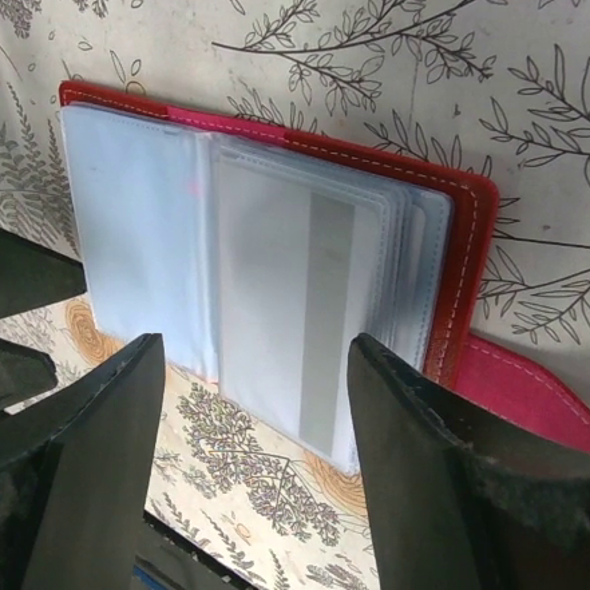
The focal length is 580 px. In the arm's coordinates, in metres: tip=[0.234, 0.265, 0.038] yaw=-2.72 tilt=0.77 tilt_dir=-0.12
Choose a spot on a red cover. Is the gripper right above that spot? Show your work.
Red cover: at (494, 376)
Where the gripper would land: (303, 311)
Offset right in the image: about 0.051 m
Offset up in the image: about -0.005 m
Image right, in the arm's axes = (cos(yaw), sin(yaw)) = (cos(-2.72), sin(-2.72)) = (-0.912, -0.409)
Image up, in the arm's axes = (-sin(yaw), cos(yaw)) = (0.409, -0.912)
Move = offset right * image right + offset up * image up = 0.051 * (-0.912, -0.409) + (-0.005) * (0.409, -0.912) = (-0.049, -0.016) m
Goal = tip + move = (0.234, 0.265) + (-0.049, -0.016) = (0.185, 0.249) m
Length of the move = sqrt((-0.049)^2 + (-0.016)^2) = 0.052 m
Lined up (within 0.02 m)? 0.052 >= 0.02, so no
